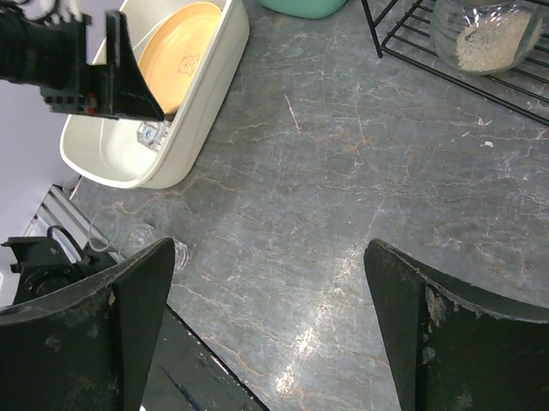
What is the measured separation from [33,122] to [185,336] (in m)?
0.508

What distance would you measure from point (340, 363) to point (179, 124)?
1.117 ft

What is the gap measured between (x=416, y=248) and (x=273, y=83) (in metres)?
0.298

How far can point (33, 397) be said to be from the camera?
6.5 centimetres

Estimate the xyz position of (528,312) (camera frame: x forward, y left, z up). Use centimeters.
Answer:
(7.0, -5.4, -2.2)

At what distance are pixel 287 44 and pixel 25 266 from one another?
44.5 centimetres

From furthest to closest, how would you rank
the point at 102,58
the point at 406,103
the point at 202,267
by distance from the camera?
the point at 102,58 → the point at 202,267 → the point at 406,103

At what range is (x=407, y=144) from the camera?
36.3cm

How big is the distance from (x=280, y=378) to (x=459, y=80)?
1.226ft

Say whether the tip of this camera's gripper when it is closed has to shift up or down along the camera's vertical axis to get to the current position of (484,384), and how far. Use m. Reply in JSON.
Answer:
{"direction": "down", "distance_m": 0.019}

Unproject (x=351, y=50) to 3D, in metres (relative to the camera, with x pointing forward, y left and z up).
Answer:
(0.430, -0.101, 0.201)

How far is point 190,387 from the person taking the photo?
1.338 feet

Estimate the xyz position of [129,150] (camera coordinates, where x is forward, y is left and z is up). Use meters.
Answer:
(0.592, 0.255, 0.099)

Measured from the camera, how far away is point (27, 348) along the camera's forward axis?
0.198 ft

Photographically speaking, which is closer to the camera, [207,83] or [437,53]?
[437,53]

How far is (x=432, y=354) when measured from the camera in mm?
87

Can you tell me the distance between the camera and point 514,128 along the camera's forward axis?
0.317 meters

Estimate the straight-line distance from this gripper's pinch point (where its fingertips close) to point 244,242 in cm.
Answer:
28.4

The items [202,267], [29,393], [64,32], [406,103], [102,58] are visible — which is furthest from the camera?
[102,58]

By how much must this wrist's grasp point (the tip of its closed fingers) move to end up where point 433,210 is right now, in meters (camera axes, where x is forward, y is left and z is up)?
(0.183, -0.162, 0.014)

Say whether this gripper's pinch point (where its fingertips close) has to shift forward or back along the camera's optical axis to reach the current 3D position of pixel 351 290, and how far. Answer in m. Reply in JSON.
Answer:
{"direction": "forward", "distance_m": 0.201}

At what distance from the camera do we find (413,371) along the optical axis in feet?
0.326

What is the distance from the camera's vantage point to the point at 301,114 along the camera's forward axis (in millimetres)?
441

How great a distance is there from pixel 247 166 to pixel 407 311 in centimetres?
37.5

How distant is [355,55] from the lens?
1.394 ft

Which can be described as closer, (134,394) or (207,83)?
(134,394)
